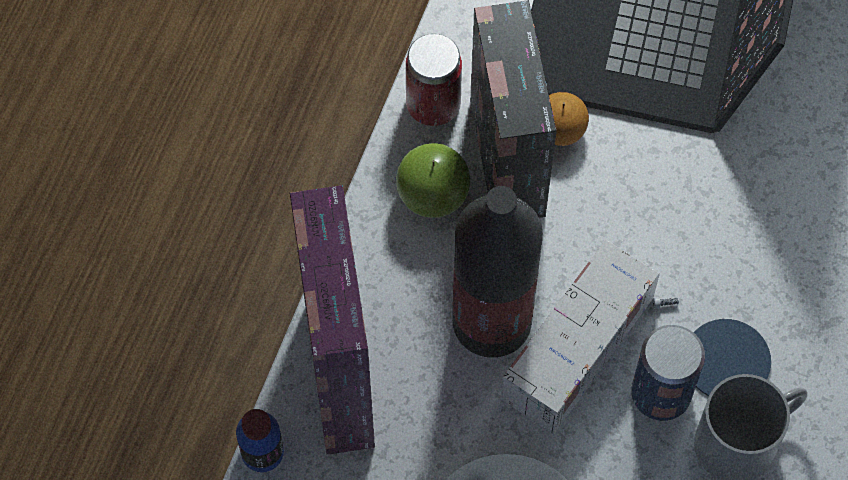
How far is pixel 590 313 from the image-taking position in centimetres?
222.0

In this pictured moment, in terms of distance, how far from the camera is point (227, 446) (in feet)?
9.81

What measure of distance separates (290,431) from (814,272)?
1.997ft

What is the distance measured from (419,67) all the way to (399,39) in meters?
0.98

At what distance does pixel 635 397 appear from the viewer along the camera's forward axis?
2.23 metres

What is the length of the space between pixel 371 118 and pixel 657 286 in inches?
39.10

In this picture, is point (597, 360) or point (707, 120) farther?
point (707, 120)

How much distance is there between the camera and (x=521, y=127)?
2.15m

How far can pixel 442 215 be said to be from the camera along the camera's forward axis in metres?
2.31

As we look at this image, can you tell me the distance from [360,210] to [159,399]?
790 millimetres

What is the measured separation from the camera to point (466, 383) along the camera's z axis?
89.00 inches

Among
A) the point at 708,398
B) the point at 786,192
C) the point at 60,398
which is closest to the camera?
the point at 708,398

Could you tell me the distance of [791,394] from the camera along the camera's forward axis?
2163 millimetres

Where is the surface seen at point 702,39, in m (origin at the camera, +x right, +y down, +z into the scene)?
(0.325, -0.234, 2.422)

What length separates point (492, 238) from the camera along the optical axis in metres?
2.04

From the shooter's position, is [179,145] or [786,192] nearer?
[786,192]

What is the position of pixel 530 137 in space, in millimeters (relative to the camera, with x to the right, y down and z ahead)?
(110, -106, 2153)
